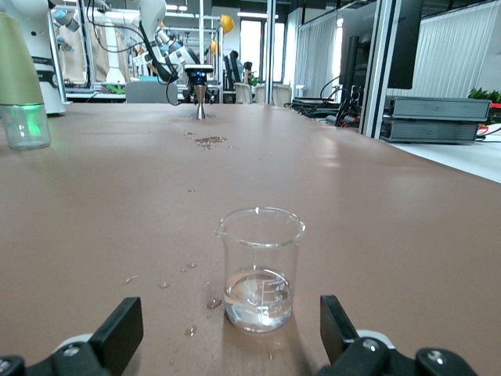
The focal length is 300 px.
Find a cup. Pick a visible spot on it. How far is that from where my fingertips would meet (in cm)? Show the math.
Where the fingertips would meet: pixel (232, 299), depth ≈ 16.4 cm
Cup: pixel (260, 236), depth ≈ 19.5 cm
Ahead = object depth − fingertip depth = 19.5 − 16.4 = 3.1 cm
Right of the fingertips ≈ 1.6 cm
Down from the fingertips ≈ -2.9 cm
Distance = √(ahead² + right² + down²) = √(3.1² + 1.6² + (-2.9)²) = 4.5 cm
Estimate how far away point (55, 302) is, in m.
0.196
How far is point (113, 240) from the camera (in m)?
0.273
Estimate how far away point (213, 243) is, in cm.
27.3
